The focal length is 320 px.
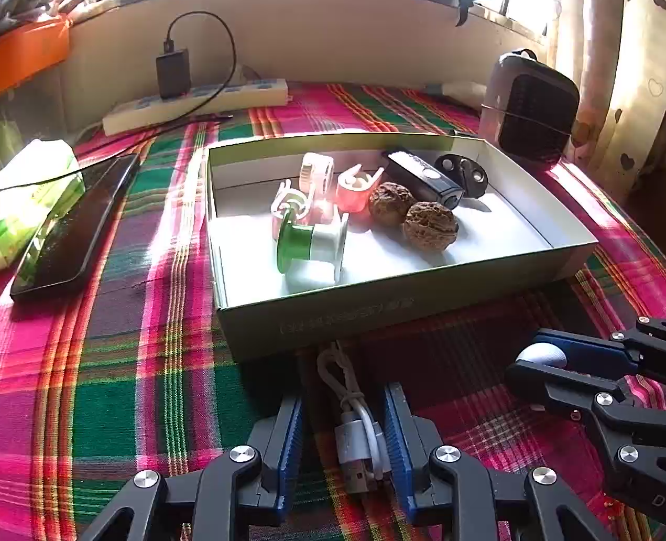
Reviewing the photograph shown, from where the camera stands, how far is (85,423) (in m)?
0.101

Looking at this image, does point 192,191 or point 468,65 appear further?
point 468,65

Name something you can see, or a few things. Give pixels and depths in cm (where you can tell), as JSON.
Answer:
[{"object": "shallow green box", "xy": [344, 316], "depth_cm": 12.9}, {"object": "tissue pack", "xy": [14, 206]}, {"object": "green-and-white spool", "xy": [313, 240], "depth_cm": 15.2}, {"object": "power strip", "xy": [197, 104], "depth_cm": 35.1}, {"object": "dark phone", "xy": [72, 227], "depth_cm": 18.0}, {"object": "coiled white USB cable", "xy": [357, 426]}]

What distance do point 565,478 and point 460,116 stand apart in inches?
19.88

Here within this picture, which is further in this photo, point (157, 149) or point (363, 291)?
point (157, 149)

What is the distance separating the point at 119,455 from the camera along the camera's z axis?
9.6 centimetres

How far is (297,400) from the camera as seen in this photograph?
10.3 cm

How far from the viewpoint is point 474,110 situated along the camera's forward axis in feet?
1.571

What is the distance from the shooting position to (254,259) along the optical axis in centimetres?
17.5

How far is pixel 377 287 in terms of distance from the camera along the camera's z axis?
0.123m

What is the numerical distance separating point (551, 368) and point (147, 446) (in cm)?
17.1

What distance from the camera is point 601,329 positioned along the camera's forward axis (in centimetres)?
16.4

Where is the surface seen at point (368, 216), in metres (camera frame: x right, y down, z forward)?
(0.023, -0.036, 0.211)

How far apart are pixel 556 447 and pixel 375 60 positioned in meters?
0.600

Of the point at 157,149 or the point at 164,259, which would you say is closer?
the point at 164,259

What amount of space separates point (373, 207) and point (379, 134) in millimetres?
77

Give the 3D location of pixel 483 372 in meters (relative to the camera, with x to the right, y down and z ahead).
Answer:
(0.073, 0.048, 0.138)

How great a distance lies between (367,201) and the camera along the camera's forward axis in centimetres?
21.0
